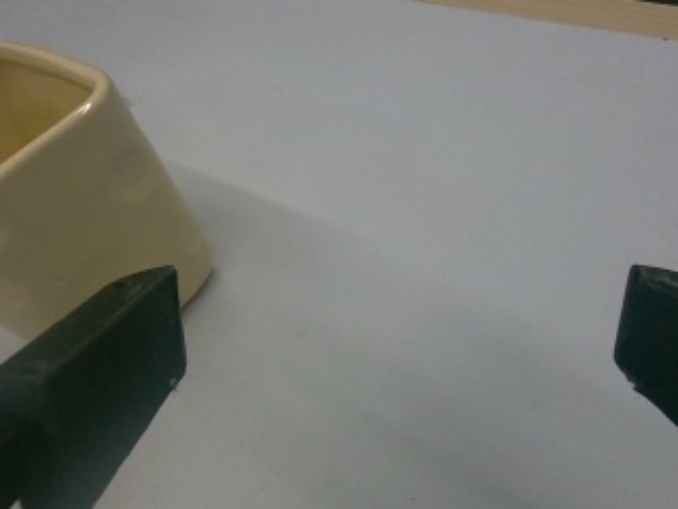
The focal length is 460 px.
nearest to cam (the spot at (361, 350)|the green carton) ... can't see any green carton
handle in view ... false
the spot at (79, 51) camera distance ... 42 cm
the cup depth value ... 14 cm
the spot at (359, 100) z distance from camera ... 31 cm
